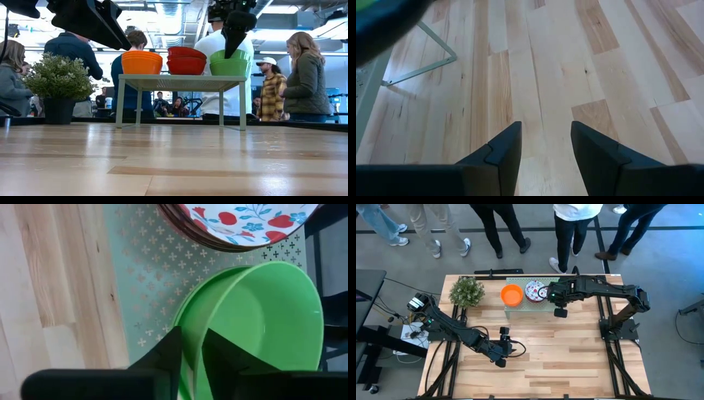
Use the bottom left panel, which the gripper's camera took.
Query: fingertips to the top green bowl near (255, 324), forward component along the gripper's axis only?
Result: 4.1 cm.
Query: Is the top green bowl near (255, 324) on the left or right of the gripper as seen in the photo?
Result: Right.
